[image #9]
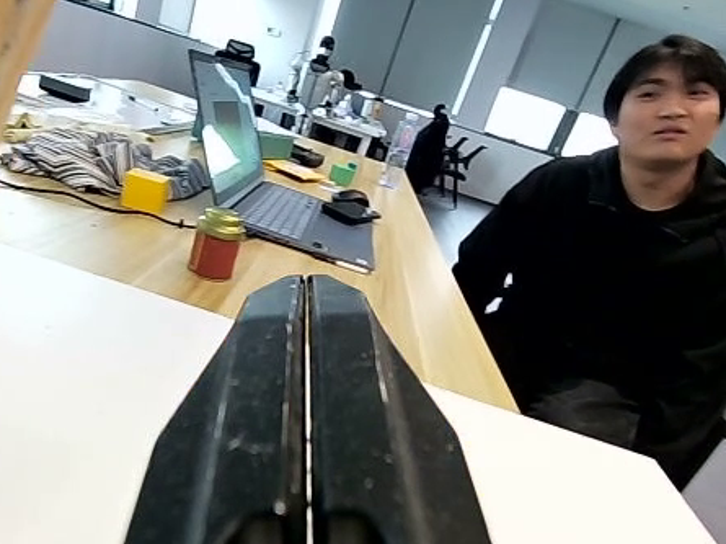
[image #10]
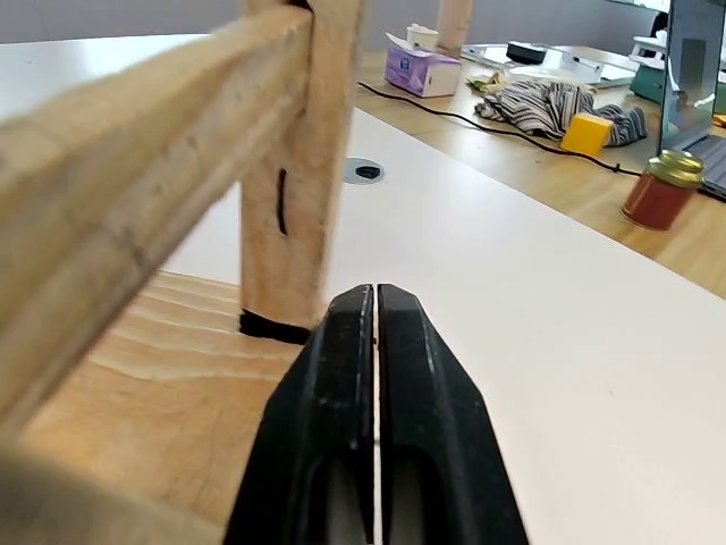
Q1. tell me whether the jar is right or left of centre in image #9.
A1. Left.

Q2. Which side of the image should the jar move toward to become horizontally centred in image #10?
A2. Left.

